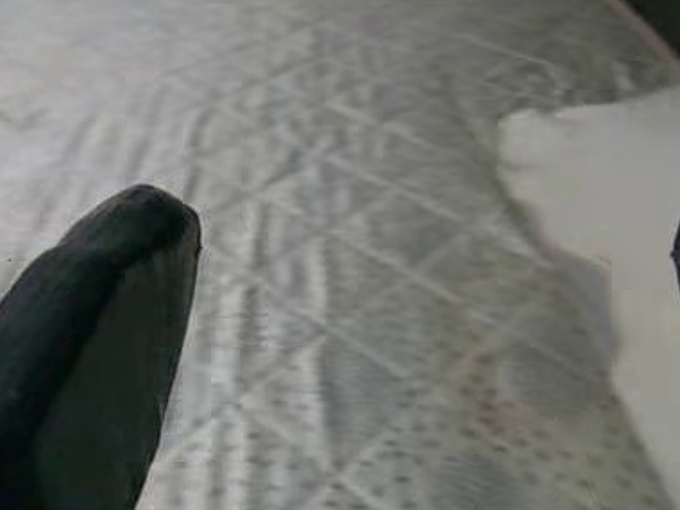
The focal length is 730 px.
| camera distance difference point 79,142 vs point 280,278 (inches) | 7.1 |
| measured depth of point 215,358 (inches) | 23.4 |
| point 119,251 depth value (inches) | 3.1 |
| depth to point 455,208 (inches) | 29.0 |
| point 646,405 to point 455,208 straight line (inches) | 12.4 |
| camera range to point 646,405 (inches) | 18.4 |
